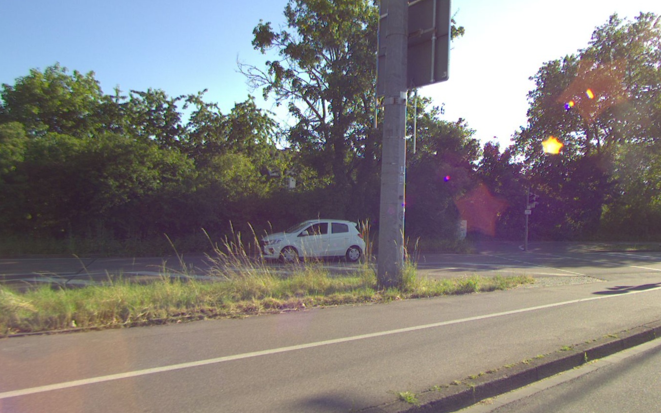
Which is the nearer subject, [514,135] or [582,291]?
[582,291]

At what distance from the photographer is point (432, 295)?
8.83 meters

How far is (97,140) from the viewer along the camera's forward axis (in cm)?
2027

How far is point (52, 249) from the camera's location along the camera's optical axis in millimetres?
17548

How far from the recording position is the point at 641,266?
55.4ft

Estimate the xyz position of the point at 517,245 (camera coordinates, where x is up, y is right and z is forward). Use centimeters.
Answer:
(-215, 1082, 2765)

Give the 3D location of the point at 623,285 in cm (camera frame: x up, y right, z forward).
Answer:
(-180, 696, 1116)

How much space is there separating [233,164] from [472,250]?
12318 millimetres

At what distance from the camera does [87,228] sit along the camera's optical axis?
62.4 feet

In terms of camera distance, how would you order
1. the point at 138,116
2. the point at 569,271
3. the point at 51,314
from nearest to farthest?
the point at 51,314
the point at 569,271
the point at 138,116

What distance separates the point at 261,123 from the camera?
29.5m

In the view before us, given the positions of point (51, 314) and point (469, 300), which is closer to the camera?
point (51, 314)

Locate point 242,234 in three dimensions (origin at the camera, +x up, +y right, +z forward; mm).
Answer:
(-1115, -3599, 20362)

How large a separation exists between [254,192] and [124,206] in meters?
6.75

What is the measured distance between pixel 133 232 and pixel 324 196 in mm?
8241

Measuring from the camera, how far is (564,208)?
119 ft

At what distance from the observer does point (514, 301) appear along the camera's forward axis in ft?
27.4

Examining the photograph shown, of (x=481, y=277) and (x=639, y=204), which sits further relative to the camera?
(x=639, y=204)

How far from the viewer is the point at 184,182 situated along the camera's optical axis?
2133 cm

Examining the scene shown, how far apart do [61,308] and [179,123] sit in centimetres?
2239

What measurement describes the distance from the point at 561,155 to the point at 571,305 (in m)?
30.6

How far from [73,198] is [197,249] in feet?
17.6

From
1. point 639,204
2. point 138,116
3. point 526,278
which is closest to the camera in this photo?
point 526,278
